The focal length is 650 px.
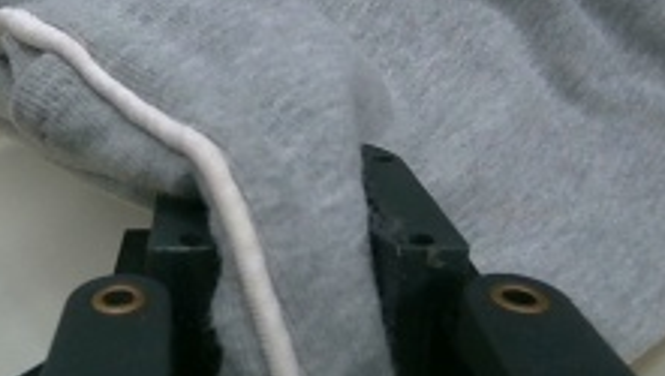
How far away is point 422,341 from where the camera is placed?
8.3cm

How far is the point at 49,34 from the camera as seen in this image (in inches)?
3.34

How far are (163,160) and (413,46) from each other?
0.083 metres

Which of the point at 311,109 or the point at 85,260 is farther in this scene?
the point at 85,260

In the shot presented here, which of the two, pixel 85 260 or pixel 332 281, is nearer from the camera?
pixel 332 281

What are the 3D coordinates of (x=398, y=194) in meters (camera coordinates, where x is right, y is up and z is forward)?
(0.009, -0.001, 0.092)

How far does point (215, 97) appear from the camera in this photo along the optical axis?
0.088 metres

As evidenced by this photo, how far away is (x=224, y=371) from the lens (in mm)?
79

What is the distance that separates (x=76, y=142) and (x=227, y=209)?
0.023 m

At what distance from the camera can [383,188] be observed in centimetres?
9.3

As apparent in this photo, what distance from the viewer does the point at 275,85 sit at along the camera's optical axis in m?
0.094

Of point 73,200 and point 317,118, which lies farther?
point 73,200

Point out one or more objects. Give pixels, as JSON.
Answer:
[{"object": "shared grey cloth", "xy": [552, 13]}]

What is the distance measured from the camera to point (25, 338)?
180 mm

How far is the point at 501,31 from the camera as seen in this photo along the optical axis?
0.157m

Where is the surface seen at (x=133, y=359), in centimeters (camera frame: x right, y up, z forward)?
(-1.9, -1.6, 6.0)
